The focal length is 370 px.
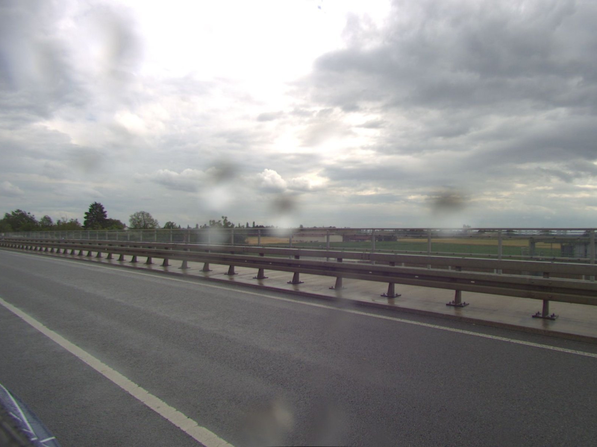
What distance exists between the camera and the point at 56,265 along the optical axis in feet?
52.7

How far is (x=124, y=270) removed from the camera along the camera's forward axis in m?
13.4

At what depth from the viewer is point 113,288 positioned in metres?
9.48

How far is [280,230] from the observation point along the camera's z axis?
14228 mm

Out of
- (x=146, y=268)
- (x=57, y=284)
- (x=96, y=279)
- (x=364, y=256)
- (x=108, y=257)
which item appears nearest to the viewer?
(x=364, y=256)

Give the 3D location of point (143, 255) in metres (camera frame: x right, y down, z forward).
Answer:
(-5.75, 1.17, 14.12)

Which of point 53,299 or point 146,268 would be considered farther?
point 146,268

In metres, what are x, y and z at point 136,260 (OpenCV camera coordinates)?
(-6.69, 1.50, 15.65)

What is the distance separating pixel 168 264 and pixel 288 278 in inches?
238

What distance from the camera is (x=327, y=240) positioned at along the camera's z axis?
1251 cm

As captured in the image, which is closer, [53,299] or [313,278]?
[53,299]

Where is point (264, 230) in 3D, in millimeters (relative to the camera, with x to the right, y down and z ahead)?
(-1348, 248, 14845)

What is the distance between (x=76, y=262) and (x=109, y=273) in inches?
284

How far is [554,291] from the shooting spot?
520cm

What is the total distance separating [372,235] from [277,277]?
3287 millimetres

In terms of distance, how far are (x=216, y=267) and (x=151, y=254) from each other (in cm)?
266

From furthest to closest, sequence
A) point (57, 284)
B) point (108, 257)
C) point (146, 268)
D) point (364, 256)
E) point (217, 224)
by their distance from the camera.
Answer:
point (217, 224) > point (108, 257) > point (146, 268) > point (57, 284) > point (364, 256)

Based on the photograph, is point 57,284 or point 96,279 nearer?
point 57,284

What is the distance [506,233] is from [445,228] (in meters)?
1.49

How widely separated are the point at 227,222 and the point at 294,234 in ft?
181

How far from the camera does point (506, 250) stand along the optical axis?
28.8 ft

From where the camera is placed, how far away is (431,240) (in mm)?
10035

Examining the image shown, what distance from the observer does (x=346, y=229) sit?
39.4 ft
